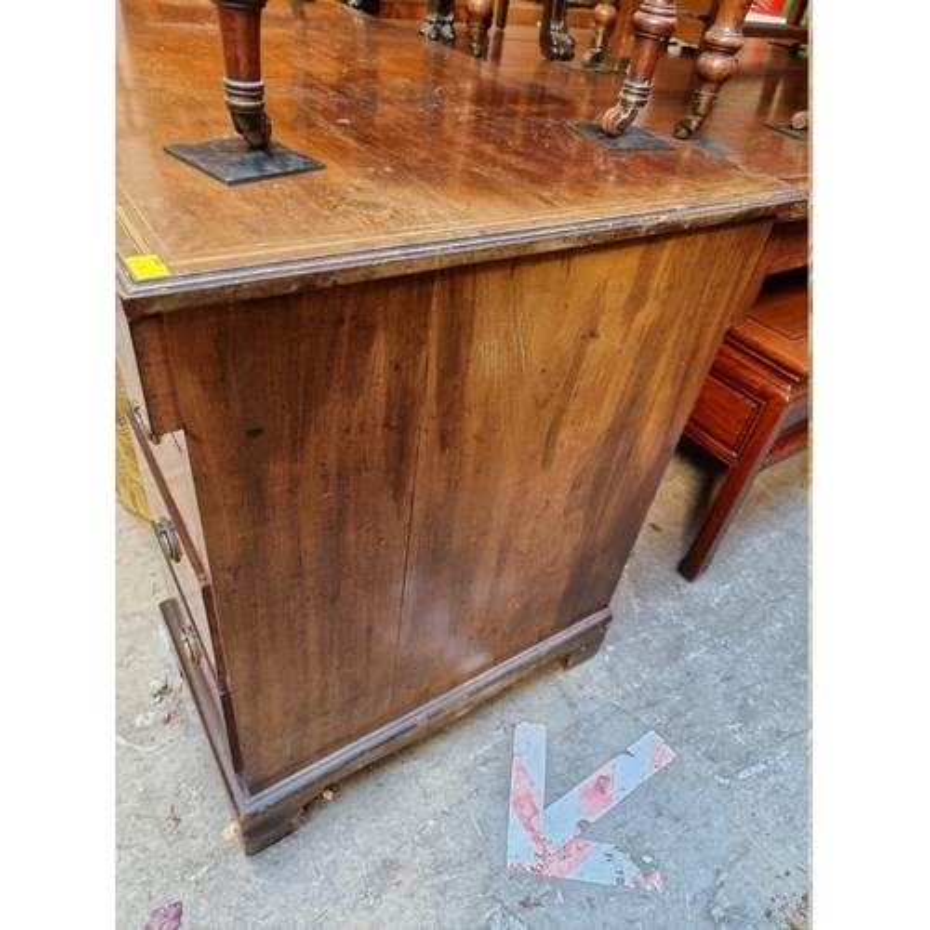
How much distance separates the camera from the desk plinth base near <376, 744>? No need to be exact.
About 1.4 m.
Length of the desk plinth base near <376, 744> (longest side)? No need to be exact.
0.6 m, roughly.
